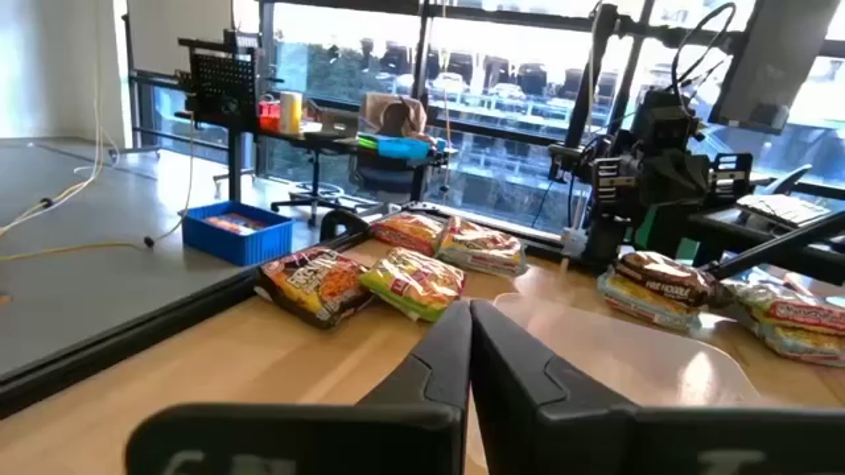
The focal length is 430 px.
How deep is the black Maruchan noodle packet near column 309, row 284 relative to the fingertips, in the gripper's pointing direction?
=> 12.4 in or so.
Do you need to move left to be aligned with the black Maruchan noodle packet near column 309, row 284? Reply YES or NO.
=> YES
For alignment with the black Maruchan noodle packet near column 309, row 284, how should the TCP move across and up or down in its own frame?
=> Move 5.3 in to the left and 5.6 in down.
